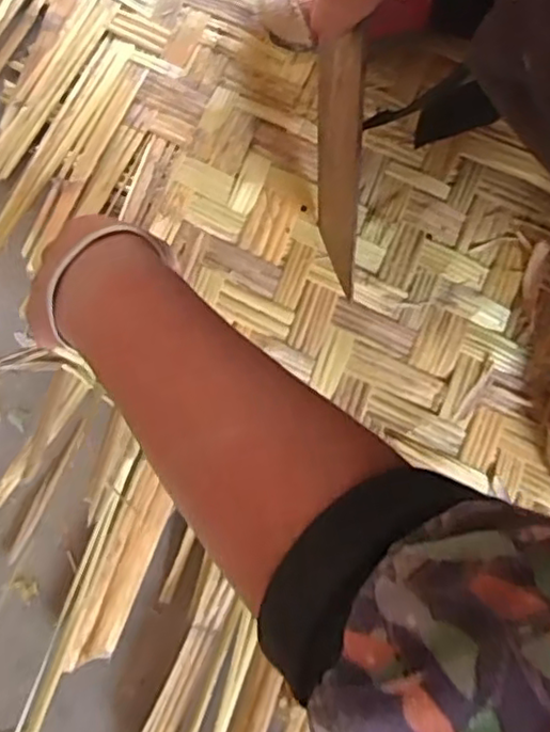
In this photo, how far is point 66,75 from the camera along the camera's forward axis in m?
0.464

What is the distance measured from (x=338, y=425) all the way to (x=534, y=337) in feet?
1.067

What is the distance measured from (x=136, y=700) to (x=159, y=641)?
0.039 meters

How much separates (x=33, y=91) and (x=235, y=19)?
0.166 m

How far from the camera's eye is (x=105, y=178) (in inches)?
17.84

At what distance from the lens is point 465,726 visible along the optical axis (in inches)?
6.48

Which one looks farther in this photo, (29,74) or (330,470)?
(29,74)

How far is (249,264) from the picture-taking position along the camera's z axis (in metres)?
0.488

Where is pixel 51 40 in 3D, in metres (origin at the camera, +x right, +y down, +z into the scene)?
(-0.168, -0.247, 0.460)

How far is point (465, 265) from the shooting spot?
19.98 inches

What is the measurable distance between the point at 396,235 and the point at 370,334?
2.94 inches

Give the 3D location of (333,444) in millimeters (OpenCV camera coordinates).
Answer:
(17, 22, 226)

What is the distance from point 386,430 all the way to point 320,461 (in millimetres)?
292

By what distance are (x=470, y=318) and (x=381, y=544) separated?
339 millimetres

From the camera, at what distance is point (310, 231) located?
0.492m

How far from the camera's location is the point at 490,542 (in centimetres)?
18.2

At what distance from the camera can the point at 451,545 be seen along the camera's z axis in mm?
183

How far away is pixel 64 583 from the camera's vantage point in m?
0.491

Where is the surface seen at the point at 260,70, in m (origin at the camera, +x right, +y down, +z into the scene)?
(-0.010, -0.227, 0.491)
